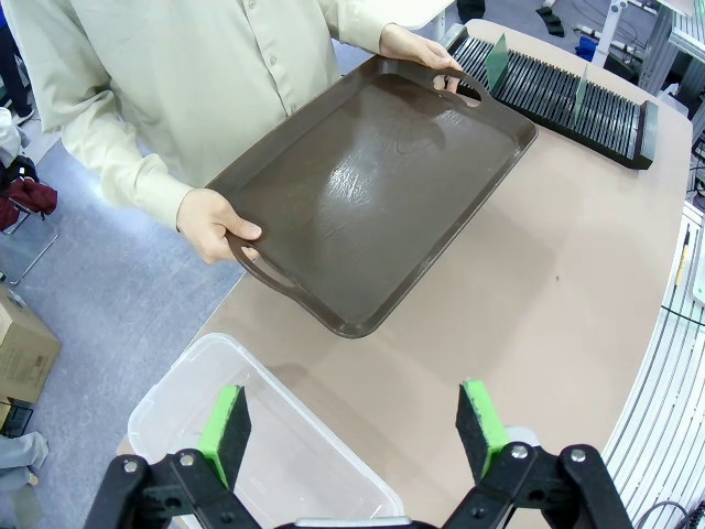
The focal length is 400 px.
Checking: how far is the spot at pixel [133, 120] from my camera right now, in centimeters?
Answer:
48.4
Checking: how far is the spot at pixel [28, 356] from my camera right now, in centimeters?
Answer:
133.8
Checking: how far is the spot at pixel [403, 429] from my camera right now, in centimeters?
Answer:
48.4
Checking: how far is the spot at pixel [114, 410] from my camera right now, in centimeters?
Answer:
138.4
